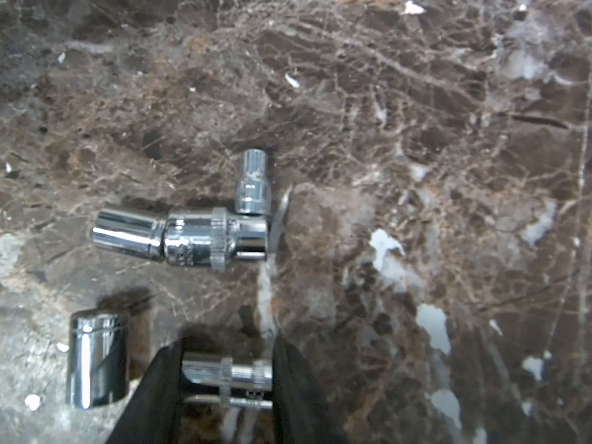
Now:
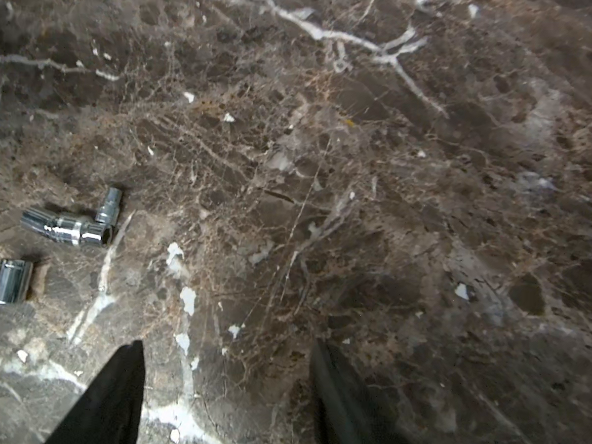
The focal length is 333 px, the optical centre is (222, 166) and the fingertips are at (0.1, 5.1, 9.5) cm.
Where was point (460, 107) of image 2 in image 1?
out of view
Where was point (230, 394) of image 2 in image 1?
out of view
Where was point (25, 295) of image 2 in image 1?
[128, 374]
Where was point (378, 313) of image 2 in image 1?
out of view
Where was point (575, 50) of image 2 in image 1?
out of view
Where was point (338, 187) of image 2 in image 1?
out of view
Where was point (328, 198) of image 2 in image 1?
out of view
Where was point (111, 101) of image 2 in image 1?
[200, 11]
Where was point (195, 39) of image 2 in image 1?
out of view
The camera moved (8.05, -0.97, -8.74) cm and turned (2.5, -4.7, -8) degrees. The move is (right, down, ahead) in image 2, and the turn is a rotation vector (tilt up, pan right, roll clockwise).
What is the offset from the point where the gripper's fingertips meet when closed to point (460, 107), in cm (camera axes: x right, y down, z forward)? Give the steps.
In image 1: out of view, so can't triangulate
Estimated depth ≈ 19.0 cm
Right of the camera ≈ 13.6 cm
Down from the camera ≈ -3.1 cm
Offset = (right, down, depth) − fingertips = (13.6, -3.1, 19.0) − (0.1, 5.1, 9.5) = (13.5, -8.2, 9.5) cm
Between the fingers? no
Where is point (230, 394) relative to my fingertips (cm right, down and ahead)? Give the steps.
In image 1: out of view, so can't triangulate
Estimated depth ≈ 16.4 cm
Right of the camera ≈ 0.4 cm
Down from the camera ≈ 10.5 cm
Offset = (right, down, depth) − fingertips = (0.4, 10.5, 16.4) − (0.1, 5.1, 9.5) = (0.3, 5.4, 6.9) cm
Between the fingers? no
